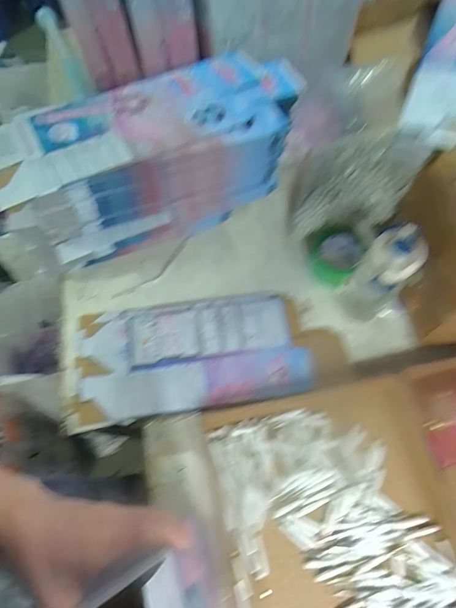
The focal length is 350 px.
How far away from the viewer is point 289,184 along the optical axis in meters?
0.850

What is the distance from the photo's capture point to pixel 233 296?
0.724m

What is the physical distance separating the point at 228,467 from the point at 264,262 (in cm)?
40.5

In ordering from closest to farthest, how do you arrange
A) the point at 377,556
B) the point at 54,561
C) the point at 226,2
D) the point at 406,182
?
the point at 54,561
the point at 377,556
the point at 406,182
the point at 226,2

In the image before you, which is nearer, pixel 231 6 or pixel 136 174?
pixel 136 174

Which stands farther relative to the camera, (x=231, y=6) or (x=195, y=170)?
(x=231, y=6)

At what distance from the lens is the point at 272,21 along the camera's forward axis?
2.727ft

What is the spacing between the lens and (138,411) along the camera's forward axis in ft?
2.028

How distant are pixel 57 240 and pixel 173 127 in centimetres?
27.6

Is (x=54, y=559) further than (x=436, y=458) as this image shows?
No

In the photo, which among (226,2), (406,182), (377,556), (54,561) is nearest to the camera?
(54,561)

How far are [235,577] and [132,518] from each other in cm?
31.4

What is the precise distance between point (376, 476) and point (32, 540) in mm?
499

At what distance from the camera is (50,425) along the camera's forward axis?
1.106 meters

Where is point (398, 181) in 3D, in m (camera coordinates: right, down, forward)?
(0.315, -0.226, 0.654)

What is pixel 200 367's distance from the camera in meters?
0.653

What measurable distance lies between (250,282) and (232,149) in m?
0.264

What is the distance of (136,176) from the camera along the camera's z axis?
1.824ft

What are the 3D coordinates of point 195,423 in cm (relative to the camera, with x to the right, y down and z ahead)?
(-5.6, 20.9, 61.9)

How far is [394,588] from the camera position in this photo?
0.524 metres

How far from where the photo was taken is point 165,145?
0.570 metres

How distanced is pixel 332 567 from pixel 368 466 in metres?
0.159

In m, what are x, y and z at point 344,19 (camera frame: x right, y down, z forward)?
(0.283, -0.694, 0.861)
